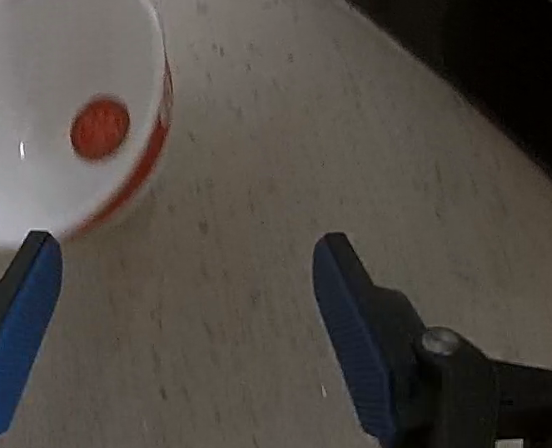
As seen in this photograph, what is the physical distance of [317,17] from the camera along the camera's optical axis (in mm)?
193

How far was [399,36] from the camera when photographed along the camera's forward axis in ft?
0.588

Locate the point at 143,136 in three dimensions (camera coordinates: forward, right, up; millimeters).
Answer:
(141, -38, 25)

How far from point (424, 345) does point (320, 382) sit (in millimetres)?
95

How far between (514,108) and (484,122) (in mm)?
13

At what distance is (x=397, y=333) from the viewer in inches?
3.53

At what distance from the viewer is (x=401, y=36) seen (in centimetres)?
17.9

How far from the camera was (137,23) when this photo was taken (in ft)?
0.509

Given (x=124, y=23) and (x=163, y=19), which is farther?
(x=163, y=19)

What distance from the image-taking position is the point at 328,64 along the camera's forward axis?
0.621ft

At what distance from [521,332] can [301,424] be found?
81mm

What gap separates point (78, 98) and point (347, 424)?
0.164 m

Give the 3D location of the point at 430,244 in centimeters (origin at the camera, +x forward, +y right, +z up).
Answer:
(17.2, 5.3, -0.9)

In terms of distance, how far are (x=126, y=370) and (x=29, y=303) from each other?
0.105 m

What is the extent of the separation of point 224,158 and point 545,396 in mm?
144

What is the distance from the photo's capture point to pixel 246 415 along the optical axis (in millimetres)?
177

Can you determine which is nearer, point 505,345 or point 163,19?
point 505,345

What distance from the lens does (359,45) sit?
0.188m

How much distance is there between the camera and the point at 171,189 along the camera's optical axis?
19.6 cm

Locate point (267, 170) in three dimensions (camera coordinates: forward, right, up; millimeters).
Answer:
(189, -3, 20)
